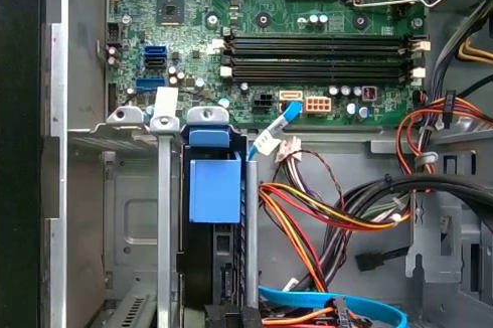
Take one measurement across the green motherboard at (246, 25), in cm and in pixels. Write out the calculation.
Actual size: about 24.1 cm
Opposite edges: (108, 25), (424, 25)
Size in the image = 424 - 108 = 316 px
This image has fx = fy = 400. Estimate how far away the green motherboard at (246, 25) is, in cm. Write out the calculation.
Depth = focal length * actual size / size in the image = 400 * 24.1 / 316 = 30.5 cm
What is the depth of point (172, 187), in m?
0.173
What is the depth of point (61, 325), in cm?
15.6
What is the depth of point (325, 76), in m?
0.301
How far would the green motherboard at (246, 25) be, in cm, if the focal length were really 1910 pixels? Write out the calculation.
Depth = focal length * actual size / size in the image = 1910 * 24.1 / 316 = 145.7 cm
